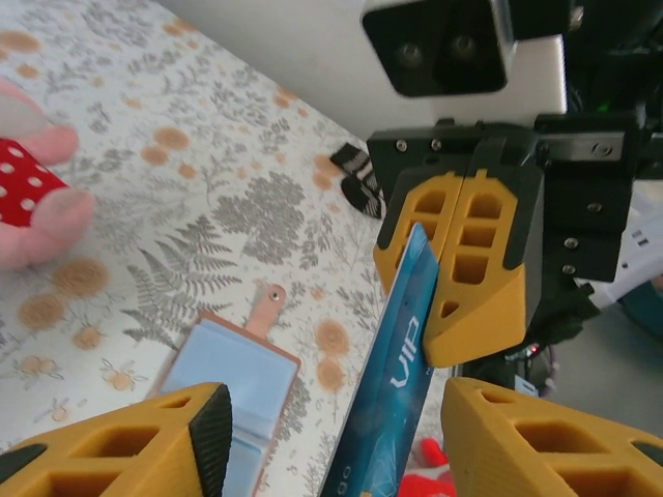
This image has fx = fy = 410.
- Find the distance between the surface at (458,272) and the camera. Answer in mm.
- 135 mm
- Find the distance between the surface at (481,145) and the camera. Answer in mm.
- 151 mm
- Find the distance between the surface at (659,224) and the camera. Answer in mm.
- 368 mm
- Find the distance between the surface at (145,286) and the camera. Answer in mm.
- 363 mm
